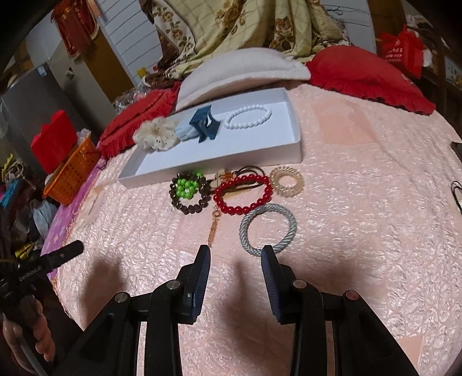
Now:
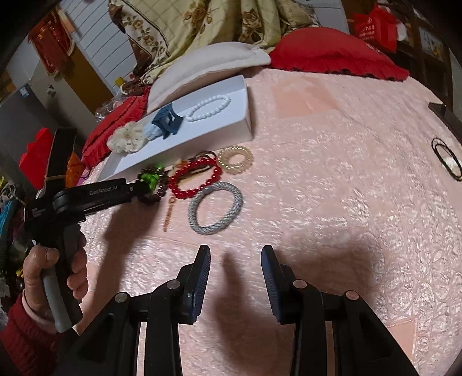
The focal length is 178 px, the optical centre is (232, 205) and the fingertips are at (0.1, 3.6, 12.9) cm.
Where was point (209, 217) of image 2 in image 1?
[261, 238]
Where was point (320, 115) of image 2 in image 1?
[363, 147]
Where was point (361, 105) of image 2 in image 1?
[396, 140]
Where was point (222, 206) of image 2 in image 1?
[275, 229]
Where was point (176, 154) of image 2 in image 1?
[218, 163]
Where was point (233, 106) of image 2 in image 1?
[277, 120]
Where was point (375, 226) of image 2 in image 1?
[403, 260]
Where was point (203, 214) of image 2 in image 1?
[255, 235]
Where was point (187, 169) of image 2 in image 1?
[233, 183]
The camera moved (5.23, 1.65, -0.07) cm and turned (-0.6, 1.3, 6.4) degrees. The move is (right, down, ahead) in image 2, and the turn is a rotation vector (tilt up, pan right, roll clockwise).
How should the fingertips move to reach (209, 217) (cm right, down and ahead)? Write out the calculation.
Same point in image 1: (261, 238)
Lens distortion: small
With the camera's turn undone = (261, 238) rotated by (0.6, -1.3, -6.4) degrees = (260, 233)
Shift in x = 260 − 209 = 51 px
Pixels from centre = 260 − 232 = 28 px
Depth = (focal length × move right − pixels from centre × move ahead) / shift = (178 × 5.23 − 28 × (-0.07)) / 51 = (930.94 − (-1.96)) / 51 = 932.9 / 51 = 18.3 cm
Right of the camera = (x − centre x) × depth / focal length = (209 − 232) × 18.3 / 178 = -2.4 cm
Down from the camera = (y − centre y) × depth / focal length = (217 − 205) × 18.3 / 178 = 1.2 cm
Offset = (right, down, depth) − fingertips = (-2.4, 1.2, 18.3) − (0.1, 3.6, 12.9) = (-2.5, -2.4, 5.4) cm
Would closing now pinch that exact spot? no
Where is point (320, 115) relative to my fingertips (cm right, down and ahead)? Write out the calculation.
Same point in image 1: (363, 147)
Lens distortion: too large to triangulate
Depth by eye ≈ 19.6 cm
Right of the camera ≈ 11.9 cm
Down from the camera ≈ -12.1 cm
Offset = (right, down, depth) − fingertips = (11.9, -12.1, 19.6) − (0.1, 3.6, 12.9) = (11.8, -15.7, 6.7) cm
Would closing now pinch that exact spot? no
